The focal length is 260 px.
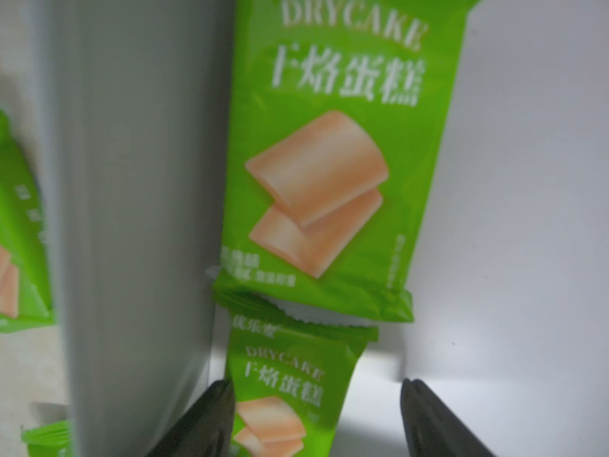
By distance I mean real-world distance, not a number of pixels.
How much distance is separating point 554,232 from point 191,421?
0.115m

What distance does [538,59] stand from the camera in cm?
6.5

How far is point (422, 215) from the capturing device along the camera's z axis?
64mm

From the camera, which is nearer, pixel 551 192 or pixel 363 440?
pixel 551 192

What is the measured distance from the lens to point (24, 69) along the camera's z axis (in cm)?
8.5

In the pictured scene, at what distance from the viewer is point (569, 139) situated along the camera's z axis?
0.225 ft

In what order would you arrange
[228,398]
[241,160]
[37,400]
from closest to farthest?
[241,160] < [228,398] < [37,400]

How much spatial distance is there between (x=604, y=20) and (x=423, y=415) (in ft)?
0.343

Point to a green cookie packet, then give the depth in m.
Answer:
[283,379], 0.081 m

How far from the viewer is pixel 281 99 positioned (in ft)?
0.195

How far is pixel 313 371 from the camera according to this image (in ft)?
0.263

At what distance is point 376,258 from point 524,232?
0.157ft

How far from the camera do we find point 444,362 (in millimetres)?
88

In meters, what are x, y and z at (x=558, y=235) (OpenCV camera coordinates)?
(0.075, 0.002, 0.075)

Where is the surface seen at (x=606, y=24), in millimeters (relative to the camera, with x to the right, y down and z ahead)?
(72, -46, 62)

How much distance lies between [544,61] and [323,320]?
0.088 meters

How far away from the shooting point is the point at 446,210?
0.075 m
